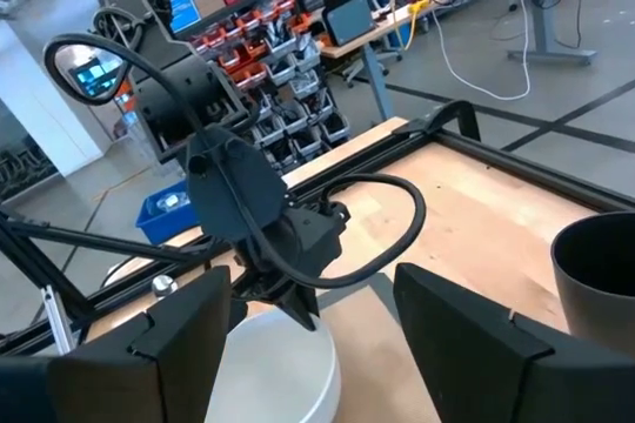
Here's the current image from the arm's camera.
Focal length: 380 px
Compared to the cup near column 600, row 246, does the white bowl near column 279, row 371 lie to the left or the right in this wrist-camera image?
A. right B. left
B.
To be at the cup near column 600, row 246, must the white bowl near column 279, row 371 go farther from the camera or closer to it?
A. closer B. farther
A.
To get the white bowl near column 279, row 371 onto the cup near column 600, row 246, is the required image direction down or up?
A. up B. down
A.
